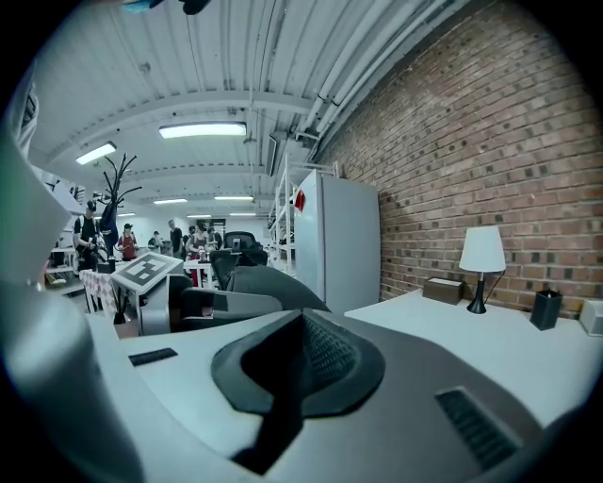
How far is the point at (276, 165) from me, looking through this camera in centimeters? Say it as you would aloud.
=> two hundred seventy centimetres
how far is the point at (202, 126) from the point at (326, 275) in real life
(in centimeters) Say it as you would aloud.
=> two hundred eighteen centimetres
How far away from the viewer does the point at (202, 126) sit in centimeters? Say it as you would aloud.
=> one hundred twenty-seven centimetres
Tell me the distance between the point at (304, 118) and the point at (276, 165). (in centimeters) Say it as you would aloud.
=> one hundred twenty-eight centimetres
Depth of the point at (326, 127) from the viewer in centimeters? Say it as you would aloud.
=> one hundred fifty centimetres
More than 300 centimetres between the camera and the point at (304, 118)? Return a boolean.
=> false
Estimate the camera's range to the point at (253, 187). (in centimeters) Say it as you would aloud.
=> three hundred sixty-one centimetres
